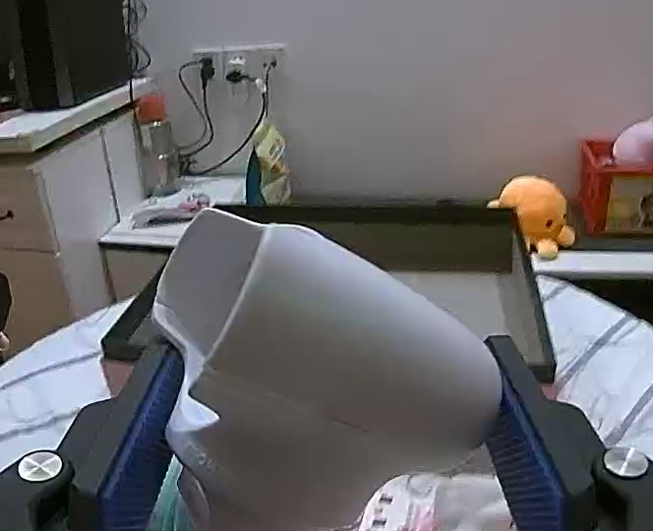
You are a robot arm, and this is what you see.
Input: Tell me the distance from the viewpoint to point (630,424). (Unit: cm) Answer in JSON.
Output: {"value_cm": 33.2}
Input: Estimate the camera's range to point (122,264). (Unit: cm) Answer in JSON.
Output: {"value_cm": 131.4}
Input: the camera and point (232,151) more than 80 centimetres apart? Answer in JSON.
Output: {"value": true}
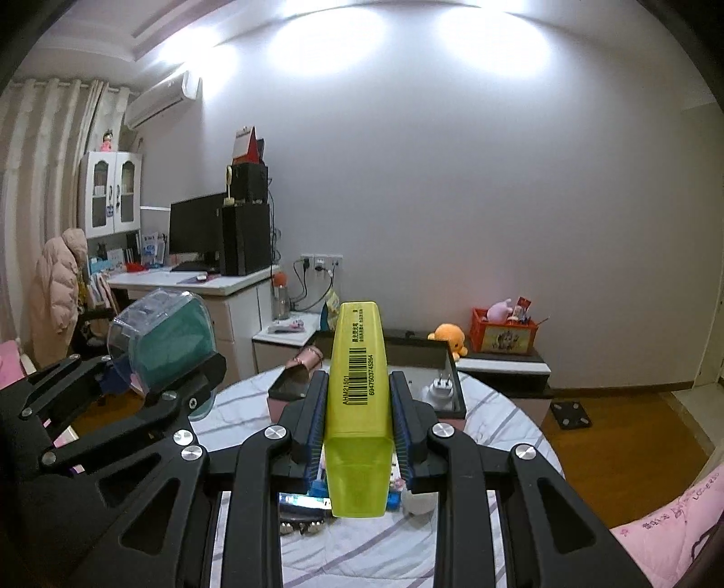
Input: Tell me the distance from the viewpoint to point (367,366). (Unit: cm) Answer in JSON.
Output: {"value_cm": 10.9}
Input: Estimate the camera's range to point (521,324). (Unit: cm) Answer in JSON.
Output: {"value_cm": 118.8}
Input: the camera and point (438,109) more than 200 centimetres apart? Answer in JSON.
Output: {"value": false}
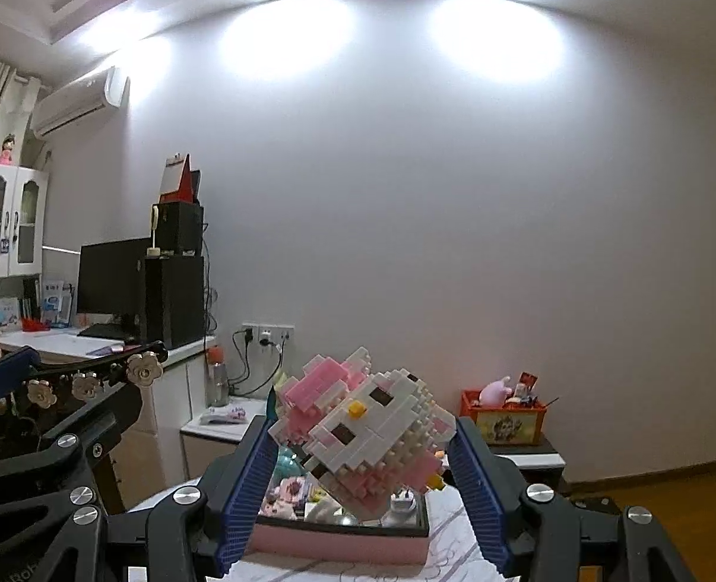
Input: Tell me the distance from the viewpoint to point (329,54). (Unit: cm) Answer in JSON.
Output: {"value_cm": 146.1}
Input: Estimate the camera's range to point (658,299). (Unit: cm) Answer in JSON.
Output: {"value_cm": 133.9}
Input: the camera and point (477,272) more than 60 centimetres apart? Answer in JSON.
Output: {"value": true}
